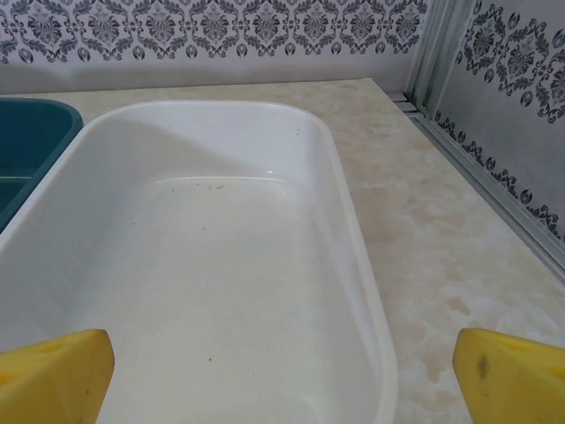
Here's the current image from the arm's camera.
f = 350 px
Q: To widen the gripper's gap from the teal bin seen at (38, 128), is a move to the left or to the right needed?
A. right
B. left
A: A
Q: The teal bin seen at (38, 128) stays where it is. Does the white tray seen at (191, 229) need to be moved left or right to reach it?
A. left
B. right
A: A
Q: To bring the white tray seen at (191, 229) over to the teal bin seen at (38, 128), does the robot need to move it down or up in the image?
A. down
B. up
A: B
